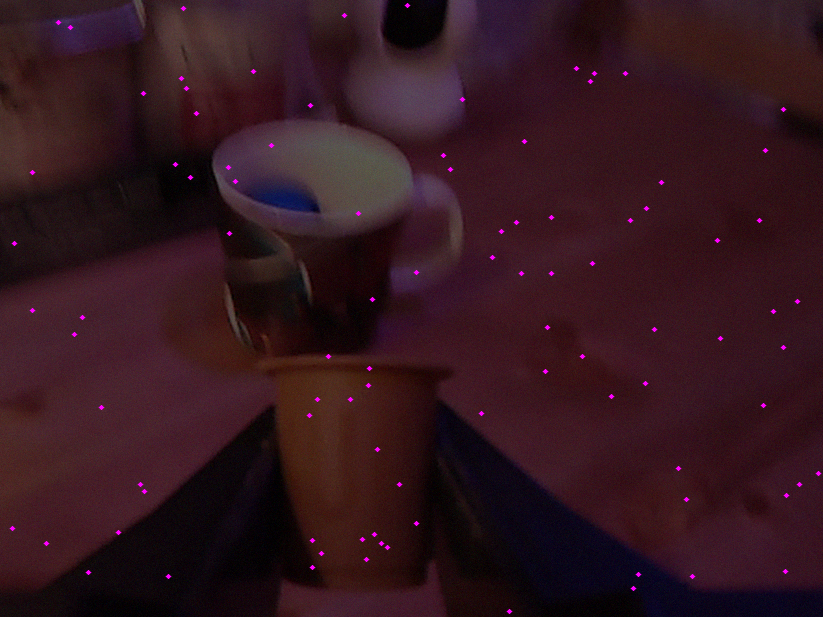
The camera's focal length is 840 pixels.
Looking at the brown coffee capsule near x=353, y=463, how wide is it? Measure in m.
About 0.019 m

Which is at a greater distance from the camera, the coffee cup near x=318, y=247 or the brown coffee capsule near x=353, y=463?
The coffee cup

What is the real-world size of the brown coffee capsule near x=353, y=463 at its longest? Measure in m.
About 0.028 m

